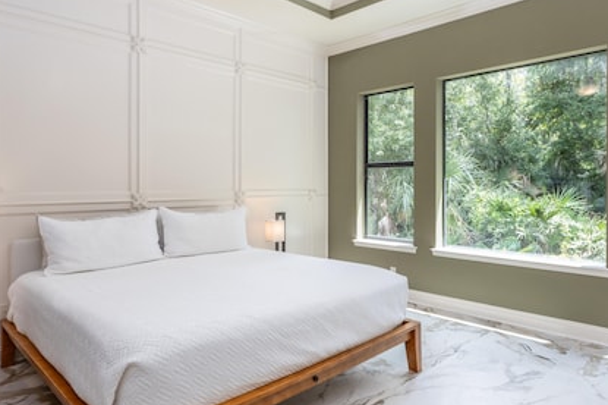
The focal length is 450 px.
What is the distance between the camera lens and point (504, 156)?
3.99 m

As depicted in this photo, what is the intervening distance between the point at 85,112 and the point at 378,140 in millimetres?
2953

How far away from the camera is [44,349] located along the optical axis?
2325mm

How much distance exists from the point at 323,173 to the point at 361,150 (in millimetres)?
560

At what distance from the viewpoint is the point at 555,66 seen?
12.0ft

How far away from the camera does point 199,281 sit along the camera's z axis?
109 inches

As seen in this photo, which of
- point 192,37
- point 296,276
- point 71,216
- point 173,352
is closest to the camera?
point 173,352

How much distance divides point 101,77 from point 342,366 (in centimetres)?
283

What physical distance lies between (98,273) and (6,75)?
150cm

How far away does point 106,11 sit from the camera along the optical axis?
354 centimetres

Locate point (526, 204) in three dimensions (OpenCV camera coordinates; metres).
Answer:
(1.95, 0.02, 3.86)

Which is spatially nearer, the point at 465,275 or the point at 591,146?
the point at 591,146

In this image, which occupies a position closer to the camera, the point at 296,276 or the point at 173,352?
the point at 173,352

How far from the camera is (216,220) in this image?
12.8 ft

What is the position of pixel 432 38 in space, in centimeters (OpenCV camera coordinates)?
(126, -159, 433)

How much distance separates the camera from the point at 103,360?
173cm

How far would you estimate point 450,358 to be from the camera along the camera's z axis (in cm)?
309

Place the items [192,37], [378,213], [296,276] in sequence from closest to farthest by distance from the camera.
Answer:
[296,276], [192,37], [378,213]

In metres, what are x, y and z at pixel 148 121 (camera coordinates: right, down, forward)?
(-1.32, -0.69, 3.82)

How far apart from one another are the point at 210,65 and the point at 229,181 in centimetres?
111

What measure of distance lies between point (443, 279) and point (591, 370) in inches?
61.6

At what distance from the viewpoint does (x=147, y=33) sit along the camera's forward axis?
12.4ft
